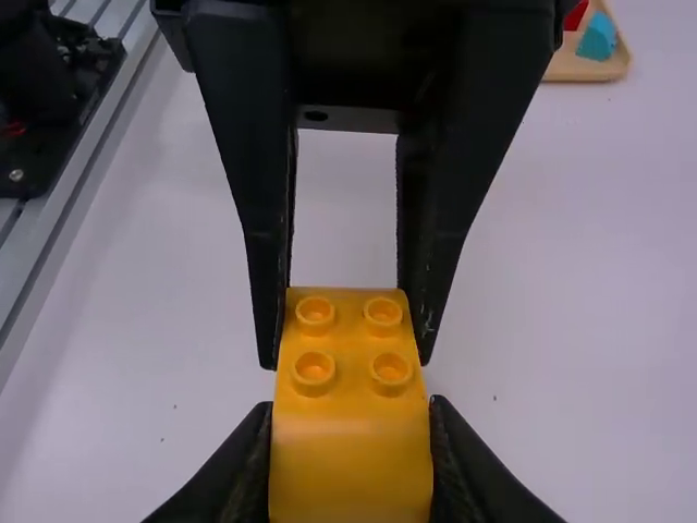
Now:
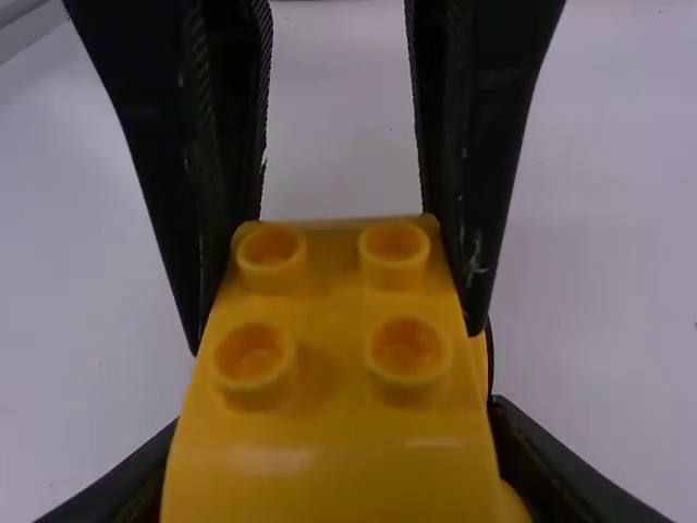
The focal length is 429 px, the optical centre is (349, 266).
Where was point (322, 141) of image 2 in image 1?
[336, 252]
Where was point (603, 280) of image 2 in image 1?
[469, 369]
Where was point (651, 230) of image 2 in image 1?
[504, 338]
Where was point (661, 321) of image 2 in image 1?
[488, 395]
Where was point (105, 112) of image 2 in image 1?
[195, 210]
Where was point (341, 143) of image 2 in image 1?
[347, 255]
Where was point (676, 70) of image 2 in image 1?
[573, 192]
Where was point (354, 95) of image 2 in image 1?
[357, 205]
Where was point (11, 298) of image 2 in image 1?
[183, 362]
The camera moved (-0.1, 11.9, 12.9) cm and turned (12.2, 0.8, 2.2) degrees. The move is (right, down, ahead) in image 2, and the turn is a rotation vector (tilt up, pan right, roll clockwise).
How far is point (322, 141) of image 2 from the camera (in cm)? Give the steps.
Match in image 1: (336, 252)
Lens distortion: small
With the camera's turn undone = (336, 252) rotated by (-12.2, -0.8, -2.2) degrees = (331, 345)
Parallax in y = 345 − 141 = 204 px
Pixels from centre = 345 − 266 = 79 px
Depth = (focal length × move down − pixels from centre × move ahead) ÷ parallax = (429 × 11.9 − 79 × 12.9) ÷ 204 = (5105.1 − 1019.1) ÷ 204 = 4086 ÷ 204 = 20.0 cm
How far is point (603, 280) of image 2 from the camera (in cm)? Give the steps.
Match in image 1: (469, 369)
Lens distortion: small
With the camera's turn undone = (469, 369) rotated by (-12.2, -0.8, -2.2) degrees = (478, 467)
Parallax in y = 467 − 280 = 187 px
Pixels from centre = 467 − 266 = 201 px
Depth = (focal length × move down − pixels from centre × move ahead) ÷ parallax = (429 × 11.9 − 201 × 12.9) ÷ 187 = (5105.1 − 2592.9) ÷ 187 = 2512.2 ÷ 187 = 13.4 cm
